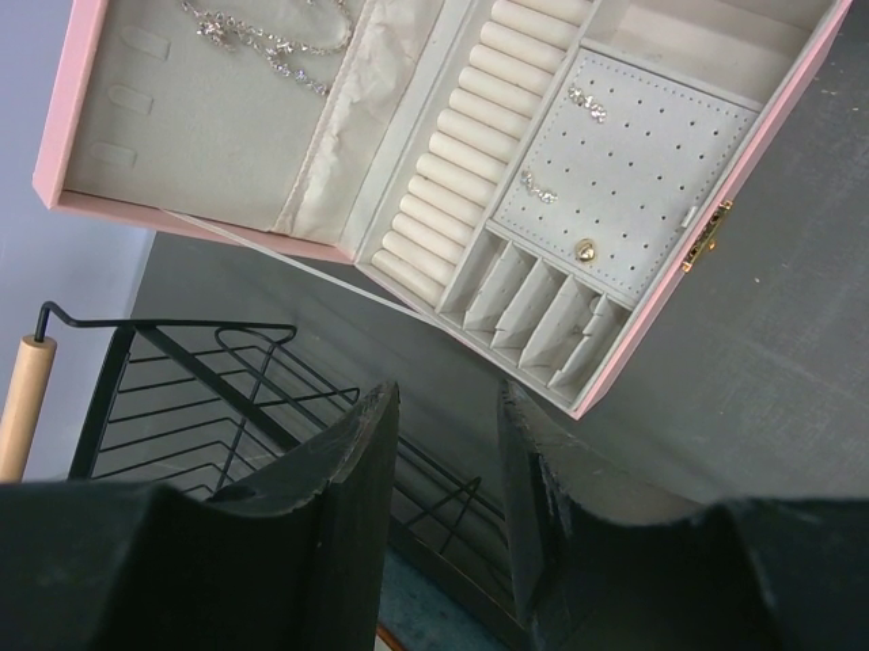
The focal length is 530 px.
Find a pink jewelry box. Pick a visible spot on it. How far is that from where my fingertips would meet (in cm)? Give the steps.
Where the fingertips would meet: pixel (444, 394), depth ~ 14.9 cm
Pink jewelry box: pixel (553, 285), depth ~ 30.1 cm
Forward = object depth - fingertip depth = 30.1 - 14.9 = 15.2 cm
Right of the fingertips ~ 6.2 cm
Down from the fingertips ~ -4.2 cm
Distance = sqrt(forward**2 + right**2 + down**2) = sqrt(15.2**2 + 6.2**2 + (-4.2)**2) = 16.9 cm
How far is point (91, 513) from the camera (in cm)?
3.4
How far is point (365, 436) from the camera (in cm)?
10.1
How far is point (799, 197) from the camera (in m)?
0.299
